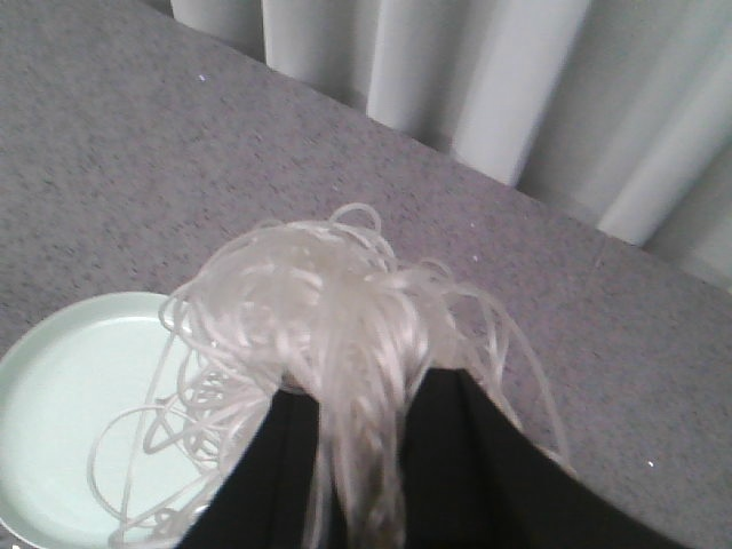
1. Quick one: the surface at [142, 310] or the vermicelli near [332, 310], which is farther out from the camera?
the surface at [142, 310]
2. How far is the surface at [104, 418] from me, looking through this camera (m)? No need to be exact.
0.41 metres
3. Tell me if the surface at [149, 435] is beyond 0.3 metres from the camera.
yep
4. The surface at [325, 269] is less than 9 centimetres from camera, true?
nope
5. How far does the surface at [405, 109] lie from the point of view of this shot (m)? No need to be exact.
0.60 metres
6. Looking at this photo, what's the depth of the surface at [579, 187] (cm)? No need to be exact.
57 centimetres
